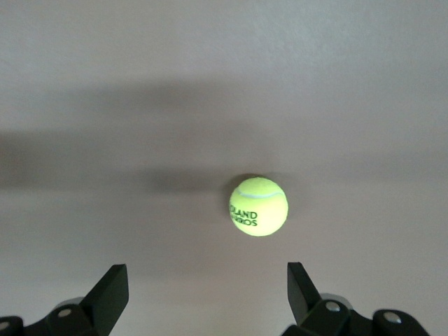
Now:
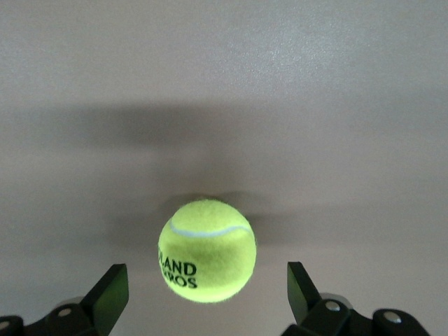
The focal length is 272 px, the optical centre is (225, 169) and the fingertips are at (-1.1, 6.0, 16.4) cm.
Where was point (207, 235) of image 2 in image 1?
[262, 197]
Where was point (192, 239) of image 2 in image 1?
[254, 199]
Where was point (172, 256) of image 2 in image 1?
[242, 208]
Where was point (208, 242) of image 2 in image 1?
[263, 201]
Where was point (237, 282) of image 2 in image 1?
[278, 223]
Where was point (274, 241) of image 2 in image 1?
[299, 204]
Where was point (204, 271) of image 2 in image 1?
[261, 216]
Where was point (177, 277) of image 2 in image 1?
[245, 220]
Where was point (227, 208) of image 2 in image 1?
[271, 182]
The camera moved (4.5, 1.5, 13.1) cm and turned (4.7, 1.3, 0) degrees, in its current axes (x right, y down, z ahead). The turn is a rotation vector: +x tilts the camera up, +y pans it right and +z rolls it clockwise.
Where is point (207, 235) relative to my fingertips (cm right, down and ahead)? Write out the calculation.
Match in image 1: (262, 197)
Lens distortion: small
Without the rotation = (262, 197) rotated by (-4.7, -1.3, 0) degrees = (256, 220)
Parallax in x = 256 − 207 = 49 px
Pixels from centre = 256 − 225 = 31 px
Depth = (focal length × move right − pixels from centre × move ahead) ÷ parallax = (272 × 4.5 − 31 × 13.1) ÷ 49 = (1224 − 406.1) ÷ 49 = 817.9 ÷ 49 = 16.7 cm
Right of the camera = (x − centre x) × depth ÷ focal length = (207 − 225) × 16.7 ÷ 272 = -1.1 cm
Down from the camera = (y − centre y) × depth ÷ focal length = (235 − 169) × 16.7 ÷ 272 = 4.1 cm
Offset = (right, down, depth) − fingertips = (-1.1, 4.1, 16.7) − (-1.1, 6.0, 16.4) = (0.0, -1.9, 0.3) cm
Is that point where the fingertips would close? no
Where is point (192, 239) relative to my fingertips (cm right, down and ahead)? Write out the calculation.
Match in image 1: (254, 199)
Lens distortion: small
Without the rotation = (254, 199) rotated by (-4.7, -1.3, 0) degrees = (248, 222)
Parallax in x = 248 − 192 = 56 px
Pixels from centre = 248 − 225 = 23 px
Depth = (focal length × move right − pixels from centre × move ahead) ÷ parallax = (272 × 4.5 − 23 × 13.1) ÷ 56 = (1224 − 301.3) ÷ 56 = 922.7 ÷ 56 = 16.5 cm
Right of the camera = (x − centre x) × depth ÷ focal length = (192 − 225) × 16.5 ÷ 272 = -2.0 cm
Down from the camera = (y − centre y) × depth ÷ focal length = (239 − 169) × 16.5 ÷ 272 = 4.2 cm
Offset = (right, down, depth) − fingertips = (-2.0, 4.2, 16.5) − (-1.1, 6.0, 16.4) = (-0.9, -1.8, 0.1) cm
Is that point where the fingertips would close? maybe
